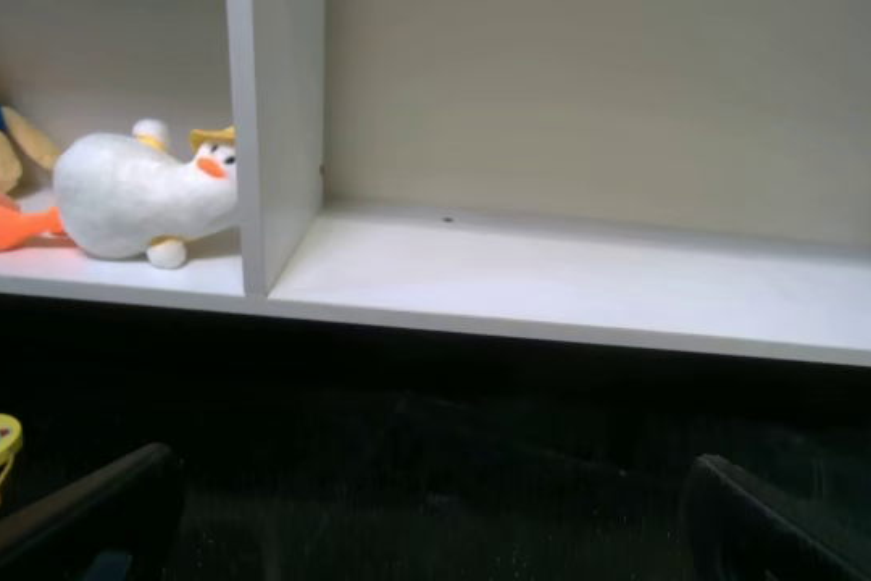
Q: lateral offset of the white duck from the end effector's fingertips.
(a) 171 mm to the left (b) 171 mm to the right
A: (a)
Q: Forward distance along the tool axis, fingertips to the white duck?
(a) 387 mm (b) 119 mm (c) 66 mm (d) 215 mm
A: (d)
